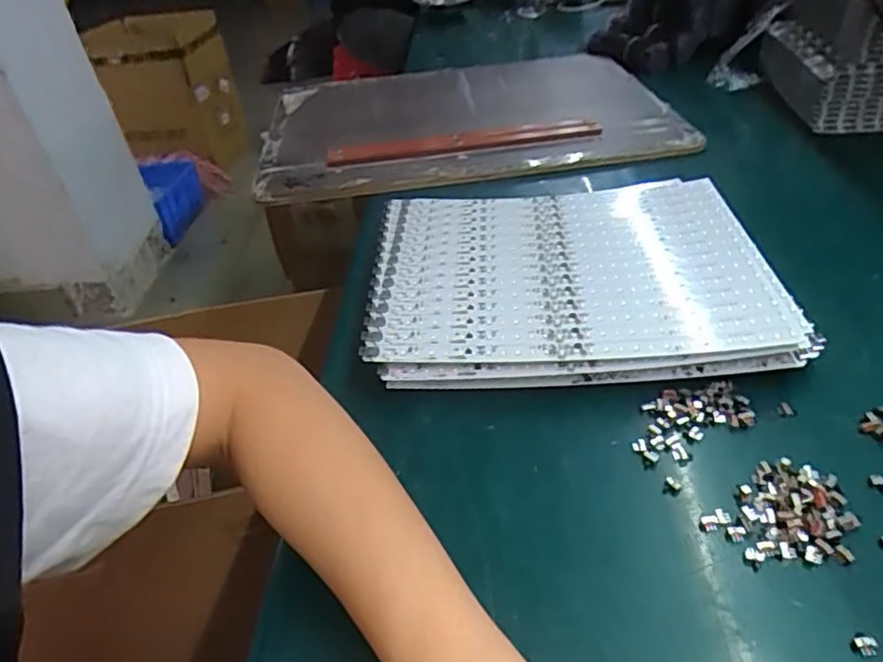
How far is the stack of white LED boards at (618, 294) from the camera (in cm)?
52.0
